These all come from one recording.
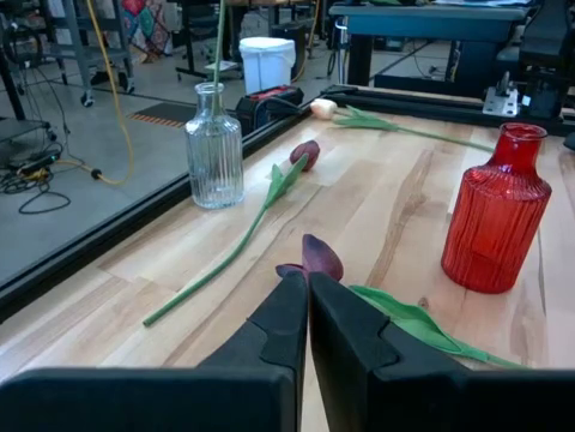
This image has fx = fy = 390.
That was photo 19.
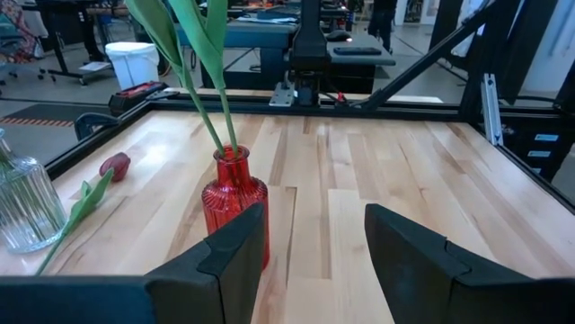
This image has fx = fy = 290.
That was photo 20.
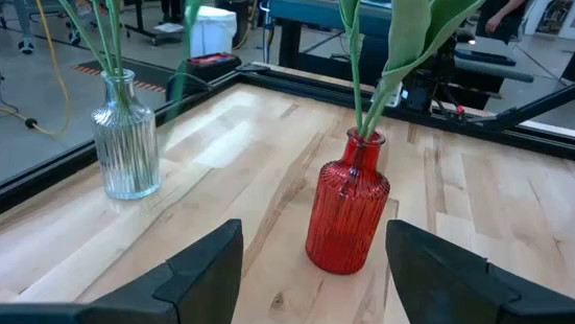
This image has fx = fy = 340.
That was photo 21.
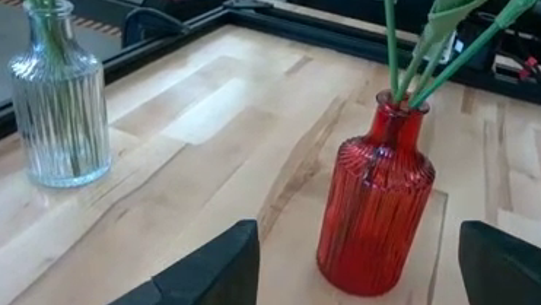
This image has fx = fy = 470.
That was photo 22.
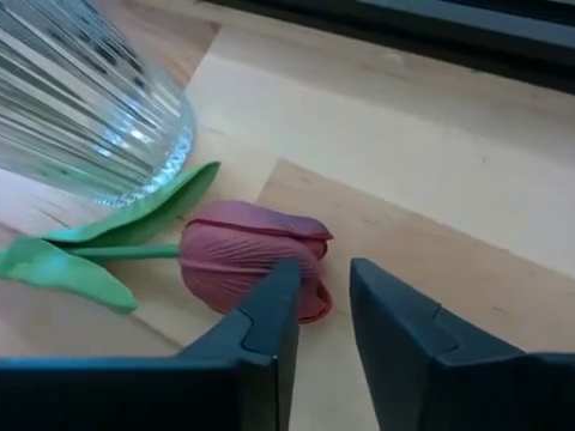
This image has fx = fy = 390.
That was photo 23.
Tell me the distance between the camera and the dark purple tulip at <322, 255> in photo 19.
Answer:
30.5 cm.
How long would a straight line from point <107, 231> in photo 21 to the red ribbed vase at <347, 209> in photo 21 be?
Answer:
22.4 cm.
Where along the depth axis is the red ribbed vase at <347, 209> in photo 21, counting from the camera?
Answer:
26.6 cm.
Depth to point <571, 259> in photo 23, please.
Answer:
10.6 cm.
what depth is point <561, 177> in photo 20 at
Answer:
68.7 cm.
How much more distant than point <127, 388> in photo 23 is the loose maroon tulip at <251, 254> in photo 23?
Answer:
8.0 cm.
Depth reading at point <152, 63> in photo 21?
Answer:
349.9 cm.
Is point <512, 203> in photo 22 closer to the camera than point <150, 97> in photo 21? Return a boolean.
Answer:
True
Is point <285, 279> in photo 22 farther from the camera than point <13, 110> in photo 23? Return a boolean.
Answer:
True
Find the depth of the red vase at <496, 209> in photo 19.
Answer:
28.7 cm.
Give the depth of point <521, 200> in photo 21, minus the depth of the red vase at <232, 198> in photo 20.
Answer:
20.2 cm.
